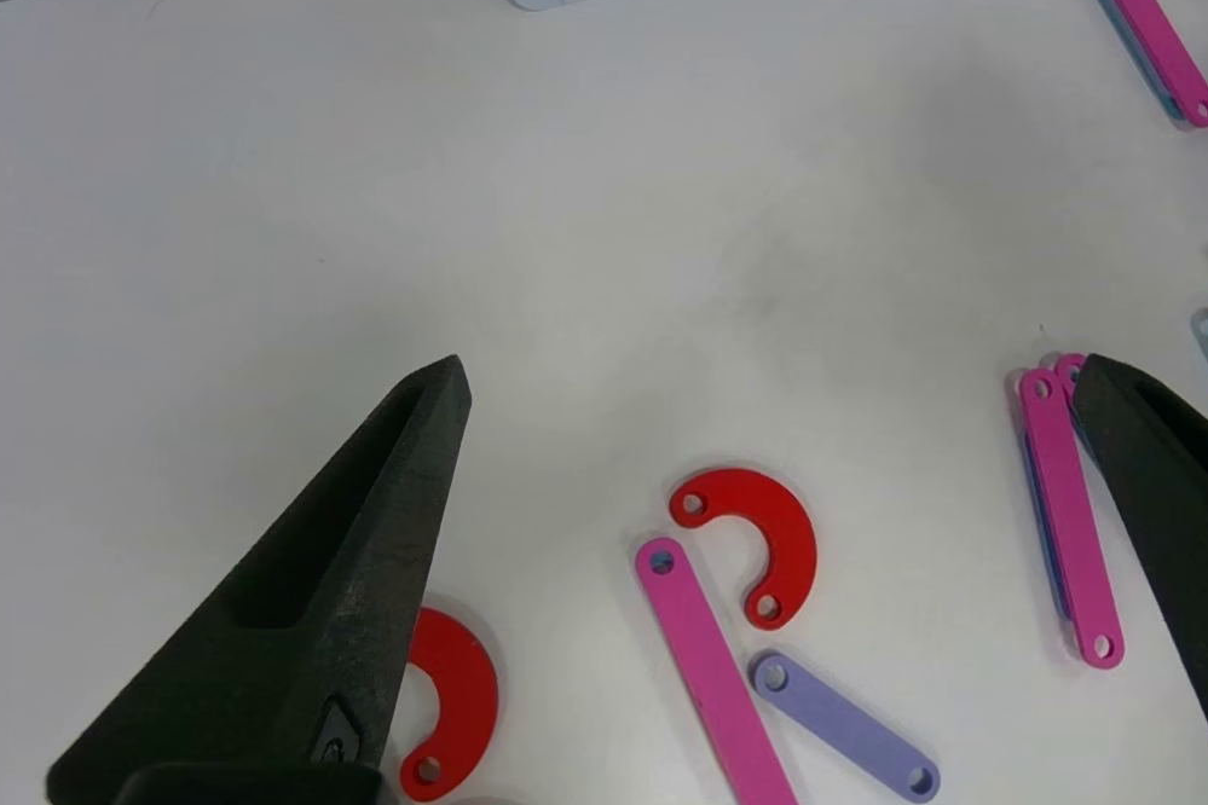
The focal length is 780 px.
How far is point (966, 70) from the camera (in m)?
0.389
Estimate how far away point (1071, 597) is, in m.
0.328
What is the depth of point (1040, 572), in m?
0.338
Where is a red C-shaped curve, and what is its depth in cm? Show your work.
Pixel: (450, 655)
Edge pixels: (444, 794), (458, 623)
Span in the image = sqrt((458 - 444)^2 + (794 - 623)^2) = 172 px
True span: about 5.9 cm
Distance = focal length * true span / span in the image = 780 * 5.9 / 172 = 26.8 cm
